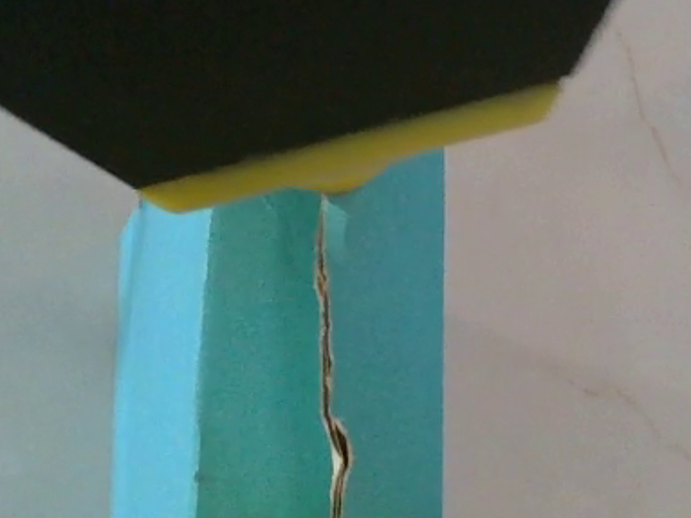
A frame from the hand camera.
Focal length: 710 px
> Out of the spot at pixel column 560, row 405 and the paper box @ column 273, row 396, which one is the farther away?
spot at pixel column 560, row 405
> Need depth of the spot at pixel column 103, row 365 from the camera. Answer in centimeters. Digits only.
21.0
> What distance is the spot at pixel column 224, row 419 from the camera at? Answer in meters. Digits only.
0.096
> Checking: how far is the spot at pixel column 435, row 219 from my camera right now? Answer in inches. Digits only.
4.1
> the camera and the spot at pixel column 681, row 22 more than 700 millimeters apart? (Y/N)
N
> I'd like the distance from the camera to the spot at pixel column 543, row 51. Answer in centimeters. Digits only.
5.2
